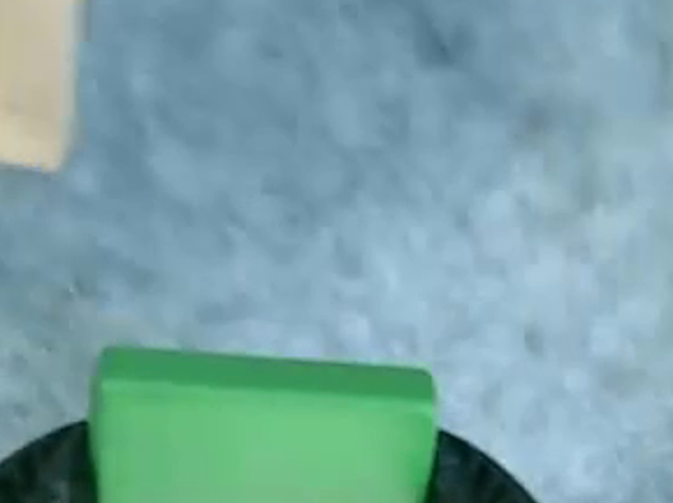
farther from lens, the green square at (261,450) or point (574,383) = Point (574,383).
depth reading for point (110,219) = 14 centimeters.
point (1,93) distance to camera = 13 centimeters.
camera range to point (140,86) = 13 centimeters.
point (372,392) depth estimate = 11 centimeters.
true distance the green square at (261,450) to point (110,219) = 5 centimeters.
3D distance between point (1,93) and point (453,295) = 7 centimeters.
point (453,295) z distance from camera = 15 centimeters.
